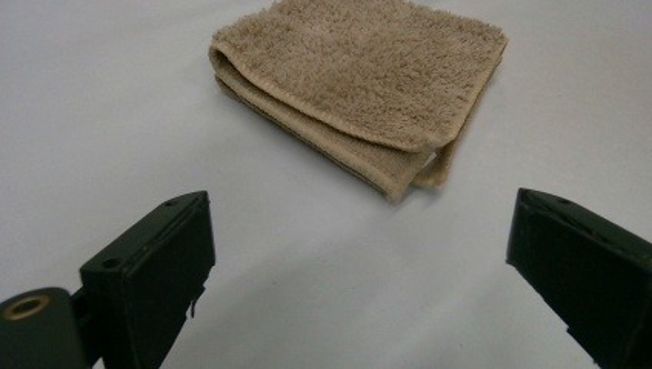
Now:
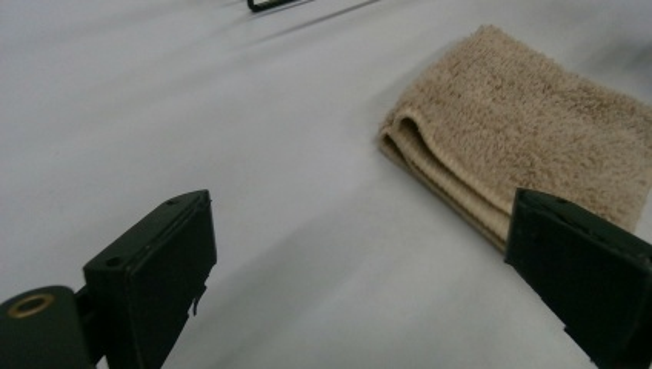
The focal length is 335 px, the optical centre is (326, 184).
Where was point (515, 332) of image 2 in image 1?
[634, 221]
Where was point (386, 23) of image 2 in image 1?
out of view
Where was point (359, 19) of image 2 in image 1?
out of view
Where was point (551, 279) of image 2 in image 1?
on the gripper
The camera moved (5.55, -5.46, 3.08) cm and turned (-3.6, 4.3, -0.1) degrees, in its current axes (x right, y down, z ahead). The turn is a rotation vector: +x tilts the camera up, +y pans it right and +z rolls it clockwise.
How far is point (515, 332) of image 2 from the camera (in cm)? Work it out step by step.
In image 1: (634, 221)
Lens distortion: small
With the camera's turn undone = (634, 221) rotated by (3.6, -4.3, 0.1) degrees = (589, 199)
Parallax in y = 199 - 332 = -133 px
Pixels from centre = 199 - 184 = 15 px
Depth = (focal length × move down - pixels from centre × move ahead) / parallax = (335 × (-5.46) - 15 × 3.08) / (-133) = (-1829.1 - 46.2) / (-133) = -1875.3 / (-133) = 14.1 cm
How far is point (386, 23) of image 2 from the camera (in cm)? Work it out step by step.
In image 1: out of view, so can't triangulate
Depth by eye ≈ 22.9 cm
